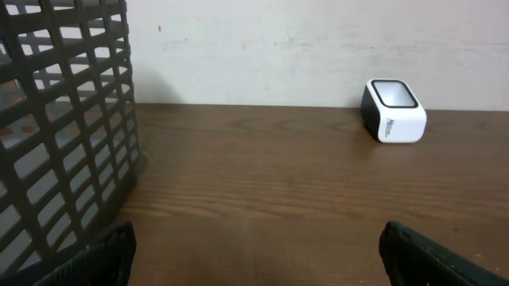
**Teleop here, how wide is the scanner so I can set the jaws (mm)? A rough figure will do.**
116

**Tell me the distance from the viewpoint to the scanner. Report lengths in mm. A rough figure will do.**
436

